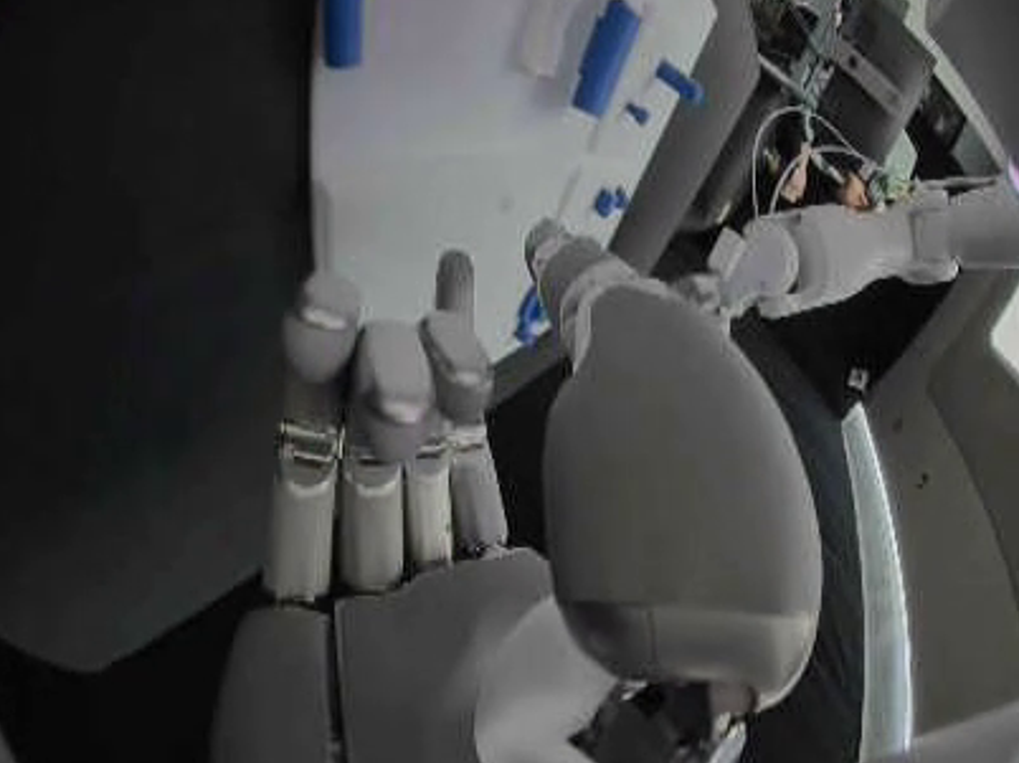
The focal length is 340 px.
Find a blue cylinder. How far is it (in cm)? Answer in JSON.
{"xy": [617, 29], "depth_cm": 15.3}
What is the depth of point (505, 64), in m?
0.16
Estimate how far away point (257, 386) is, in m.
0.17
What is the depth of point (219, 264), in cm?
11.7
